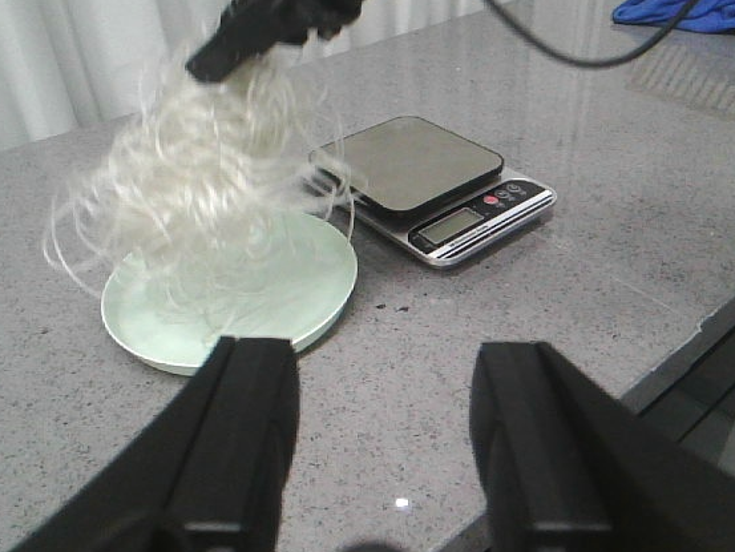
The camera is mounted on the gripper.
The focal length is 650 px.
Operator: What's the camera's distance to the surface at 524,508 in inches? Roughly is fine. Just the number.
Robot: 3
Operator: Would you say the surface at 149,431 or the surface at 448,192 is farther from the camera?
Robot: surface at 448,192
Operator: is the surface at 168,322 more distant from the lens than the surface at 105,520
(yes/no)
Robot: Yes
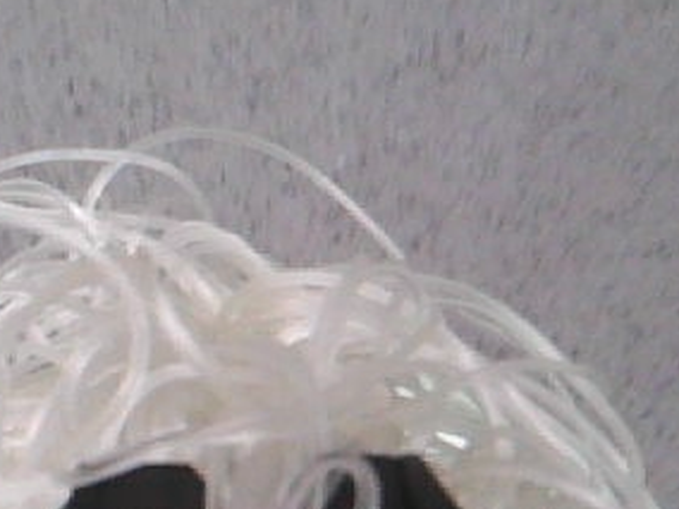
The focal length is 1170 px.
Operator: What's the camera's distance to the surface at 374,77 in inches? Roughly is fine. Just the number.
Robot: 16
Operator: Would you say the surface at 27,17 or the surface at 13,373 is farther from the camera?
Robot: surface at 27,17
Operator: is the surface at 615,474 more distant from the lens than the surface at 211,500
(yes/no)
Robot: Yes
